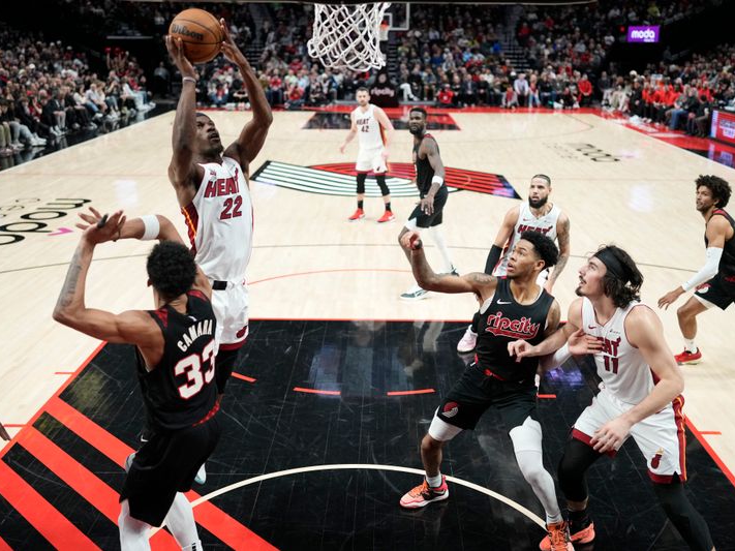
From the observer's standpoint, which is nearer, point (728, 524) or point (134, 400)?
point (728, 524)

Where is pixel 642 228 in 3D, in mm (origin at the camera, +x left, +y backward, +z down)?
(-3701, -10151, -626)

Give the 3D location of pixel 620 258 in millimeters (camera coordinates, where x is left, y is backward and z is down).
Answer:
(-1190, -3541, -78)

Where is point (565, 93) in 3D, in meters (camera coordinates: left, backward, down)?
(-6.78, -25.72, -6.21)

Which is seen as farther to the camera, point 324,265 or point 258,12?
point 258,12

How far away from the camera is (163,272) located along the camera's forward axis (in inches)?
118

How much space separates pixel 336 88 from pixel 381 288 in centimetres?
1917

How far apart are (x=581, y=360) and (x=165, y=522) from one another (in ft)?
11.8

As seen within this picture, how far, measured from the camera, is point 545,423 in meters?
5.12

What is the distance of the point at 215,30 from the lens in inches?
176

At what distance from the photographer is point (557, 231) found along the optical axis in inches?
229

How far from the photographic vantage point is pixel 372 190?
12487 millimetres

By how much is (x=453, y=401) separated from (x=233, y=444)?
1.63m

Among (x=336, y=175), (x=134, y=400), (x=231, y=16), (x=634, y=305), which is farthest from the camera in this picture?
(x=231, y=16)

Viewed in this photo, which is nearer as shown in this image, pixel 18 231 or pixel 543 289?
pixel 543 289

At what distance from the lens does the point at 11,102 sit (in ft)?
53.1

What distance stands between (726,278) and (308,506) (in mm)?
3586

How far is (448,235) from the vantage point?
9.76m

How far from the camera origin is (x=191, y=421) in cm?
315

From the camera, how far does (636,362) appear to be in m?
3.53

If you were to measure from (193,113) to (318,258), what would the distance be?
194 inches

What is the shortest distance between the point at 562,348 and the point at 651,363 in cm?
56

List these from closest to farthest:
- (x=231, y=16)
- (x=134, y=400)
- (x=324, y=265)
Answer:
(x=134, y=400), (x=324, y=265), (x=231, y=16)
